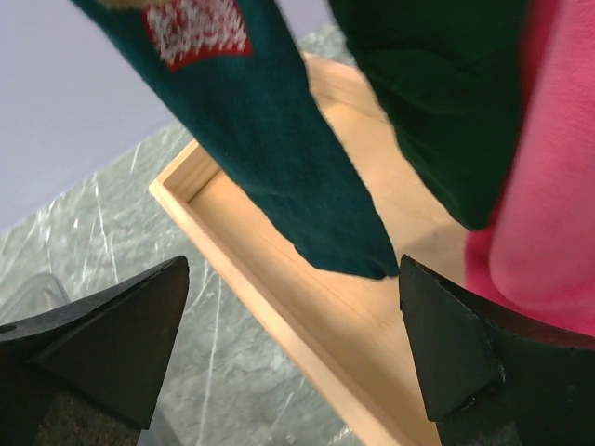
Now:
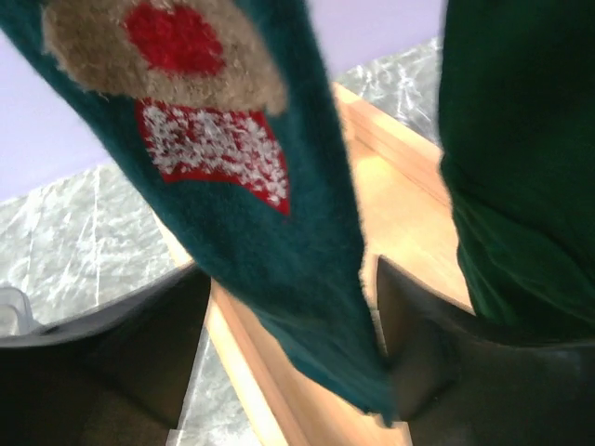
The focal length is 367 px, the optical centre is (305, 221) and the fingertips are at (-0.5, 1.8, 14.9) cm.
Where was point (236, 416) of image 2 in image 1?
[255, 340]
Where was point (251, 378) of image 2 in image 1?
[265, 302]
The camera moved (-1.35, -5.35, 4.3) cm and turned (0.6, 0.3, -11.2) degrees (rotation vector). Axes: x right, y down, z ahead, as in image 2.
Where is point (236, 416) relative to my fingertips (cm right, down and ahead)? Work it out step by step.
Match in image 1: (255, 340)
Lens distortion: small
Corrected for the turn = (255, 340) rotated by (-0.6, -0.3, 11.2) degrees = (230, 332)
Disparity in y = 332 - 416 = -84 px
Pixels from centre = 332 - 221 = 111 px
Depth = (focal length * move down - pixels from centre * move ahead) / disparity = (367 * (-5.35) - 111 * 4.3) / (-84) = (-1963.45 - 477.3) / (-84) = -2440.75 / (-84) = 29.1 cm
Right of the camera ~ -5.5 cm
Down from the camera ~ 15.7 cm
From the fingertips = (right, down, depth) - fingertips = (-5.5, 15.7, 29.1) - (-0.5, 1.8, 14.9) = (-5.0, 13.9, 14.2) cm
Would the fingertips close on that exact spot? no
